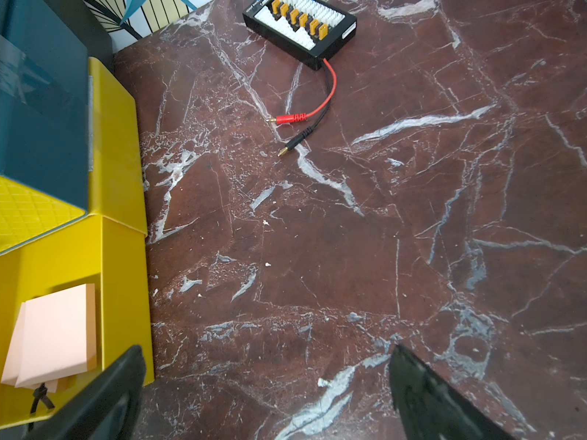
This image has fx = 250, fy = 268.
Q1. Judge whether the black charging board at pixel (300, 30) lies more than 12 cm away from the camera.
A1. yes

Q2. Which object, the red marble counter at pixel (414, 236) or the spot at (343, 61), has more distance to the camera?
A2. spot at (343, 61)

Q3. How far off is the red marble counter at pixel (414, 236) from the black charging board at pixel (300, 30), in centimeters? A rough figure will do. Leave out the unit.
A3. 26

